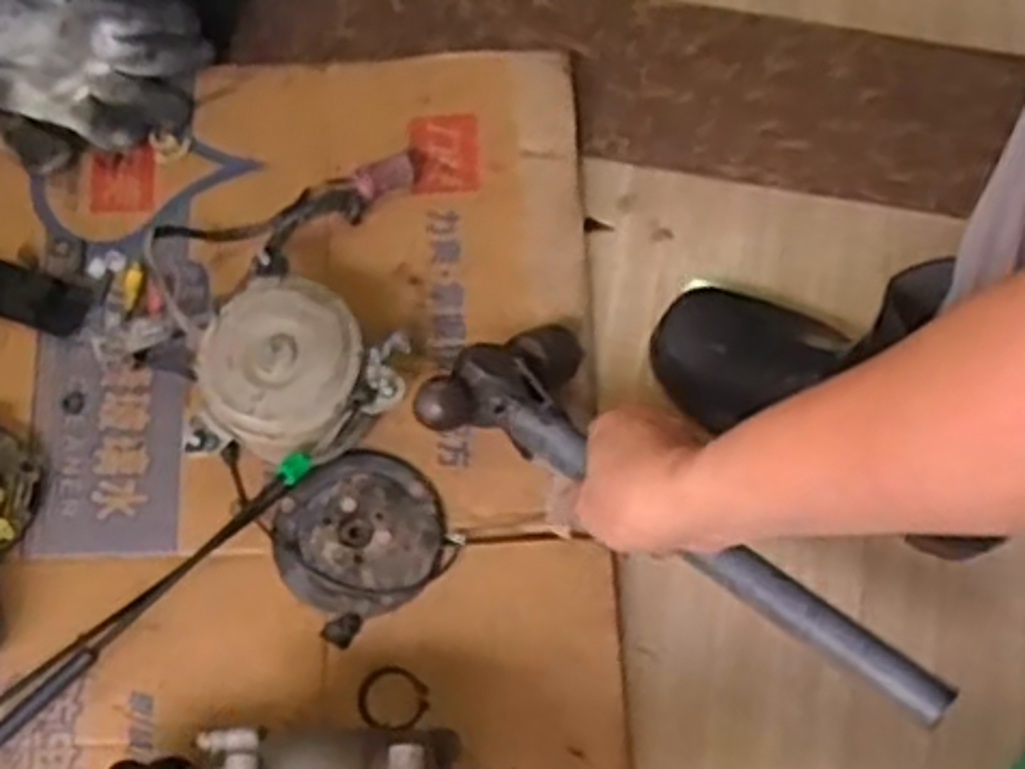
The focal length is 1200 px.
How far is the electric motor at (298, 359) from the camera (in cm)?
73.5
